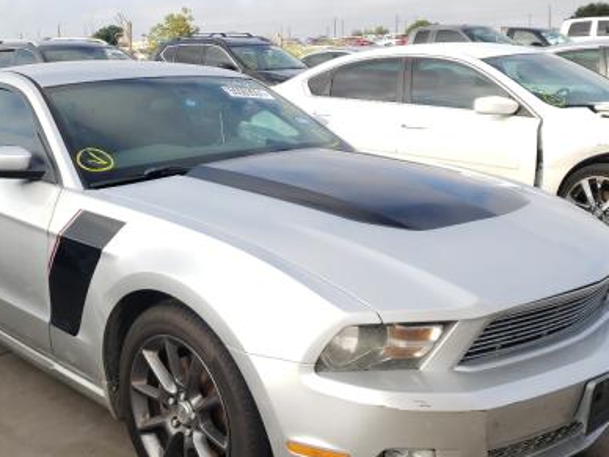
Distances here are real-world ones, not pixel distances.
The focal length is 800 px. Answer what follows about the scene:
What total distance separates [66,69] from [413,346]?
237 cm

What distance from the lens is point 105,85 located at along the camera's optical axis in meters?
3.60

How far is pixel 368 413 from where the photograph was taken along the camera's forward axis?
217 centimetres

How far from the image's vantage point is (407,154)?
6426 millimetres

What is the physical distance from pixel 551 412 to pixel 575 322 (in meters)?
0.37

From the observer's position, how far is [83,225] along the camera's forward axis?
2.91m

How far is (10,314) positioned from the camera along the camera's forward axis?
3.35 meters

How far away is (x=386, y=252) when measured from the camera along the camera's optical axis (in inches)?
97.4

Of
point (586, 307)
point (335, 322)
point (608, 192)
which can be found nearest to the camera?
point (335, 322)

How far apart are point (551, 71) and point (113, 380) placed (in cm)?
480

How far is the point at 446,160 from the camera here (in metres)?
6.24

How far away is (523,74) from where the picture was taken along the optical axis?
625 cm

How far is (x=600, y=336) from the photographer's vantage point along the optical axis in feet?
8.85

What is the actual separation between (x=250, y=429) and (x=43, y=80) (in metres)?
2.03

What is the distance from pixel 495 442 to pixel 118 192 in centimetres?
159

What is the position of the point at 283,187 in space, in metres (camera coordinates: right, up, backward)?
(-0.08, 0.15, -3.01)

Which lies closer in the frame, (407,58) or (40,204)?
(40,204)

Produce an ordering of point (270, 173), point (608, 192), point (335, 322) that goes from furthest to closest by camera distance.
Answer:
1. point (608, 192)
2. point (270, 173)
3. point (335, 322)

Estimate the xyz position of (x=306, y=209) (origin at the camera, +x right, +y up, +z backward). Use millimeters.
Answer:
(7, 66, -2792)

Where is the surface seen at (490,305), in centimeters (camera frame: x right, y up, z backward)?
(52, -22, -230)

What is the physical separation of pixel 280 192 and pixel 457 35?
48.1 ft

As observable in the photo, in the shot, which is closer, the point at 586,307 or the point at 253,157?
the point at 586,307
